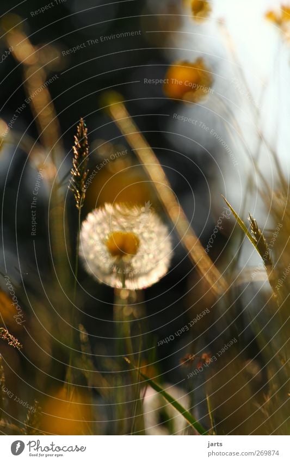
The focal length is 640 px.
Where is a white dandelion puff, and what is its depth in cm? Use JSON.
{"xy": [125, 246], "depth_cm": 32.5}
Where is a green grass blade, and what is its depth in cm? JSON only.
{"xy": [173, 402], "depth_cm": 27.9}
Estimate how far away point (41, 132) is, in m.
0.341
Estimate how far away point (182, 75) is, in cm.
34.3
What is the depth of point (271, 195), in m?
0.313
